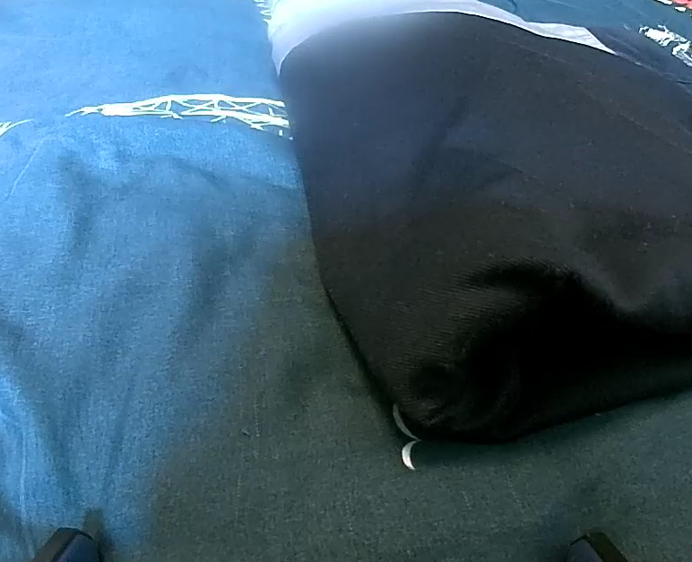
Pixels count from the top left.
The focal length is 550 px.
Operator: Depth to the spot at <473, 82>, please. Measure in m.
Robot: around 0.176 m
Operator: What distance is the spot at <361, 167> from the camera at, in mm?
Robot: around 157 mm
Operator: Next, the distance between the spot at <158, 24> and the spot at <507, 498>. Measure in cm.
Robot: around 40.5 cm
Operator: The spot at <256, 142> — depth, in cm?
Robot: around 20.9 cm
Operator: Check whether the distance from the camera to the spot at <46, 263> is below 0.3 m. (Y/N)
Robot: Y
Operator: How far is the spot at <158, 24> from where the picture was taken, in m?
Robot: around 0.373 m
